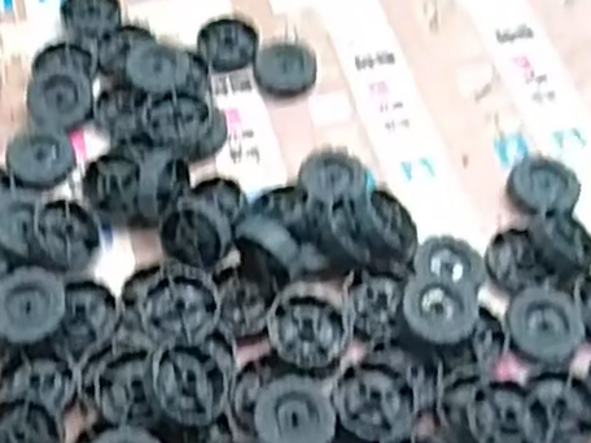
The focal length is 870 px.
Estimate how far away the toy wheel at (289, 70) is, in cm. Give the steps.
Edges: (252, 70), (317, 70)
Real span: about 4.0 cm
Span in pixels = 317 - 252 = 65 px
Depth = focal length * real span / span in pixels = 870 * 4.0 / 65 = 53.5 cm
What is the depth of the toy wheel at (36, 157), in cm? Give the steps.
Edges: (6, 161), (76, 161)
Real span: about 4.0 cm
Span in pixels = 76 - 6 = 70 px
Depth = focal length * real span / span in pixels = 870 * 4.0 / 70 = 49.7 cm
